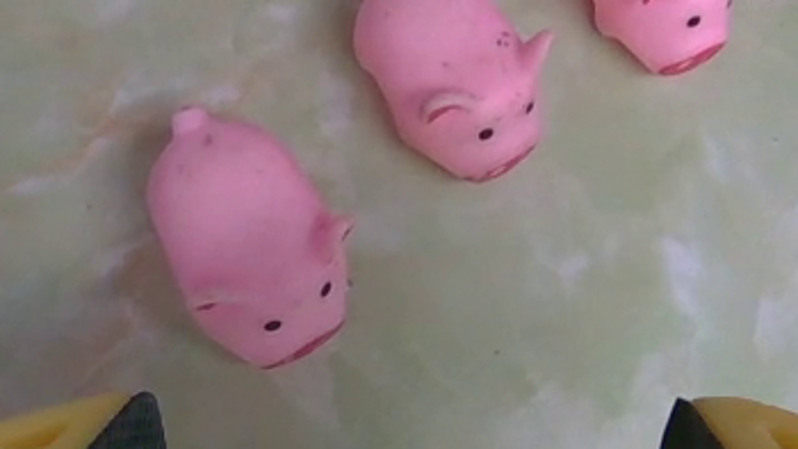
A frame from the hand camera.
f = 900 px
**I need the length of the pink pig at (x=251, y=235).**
46 millimetres

